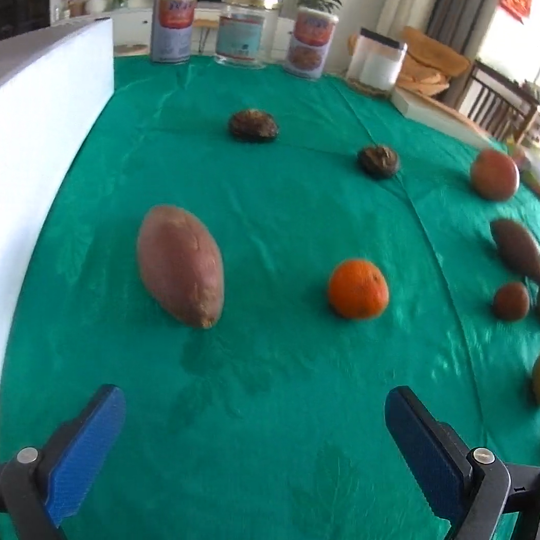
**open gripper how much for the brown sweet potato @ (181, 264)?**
about 3.8 cm

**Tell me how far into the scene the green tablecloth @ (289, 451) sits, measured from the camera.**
about 12.6 cm

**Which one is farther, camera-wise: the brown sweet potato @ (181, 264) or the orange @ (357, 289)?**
the orange

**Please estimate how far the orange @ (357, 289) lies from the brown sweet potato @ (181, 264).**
about 8.6 cm

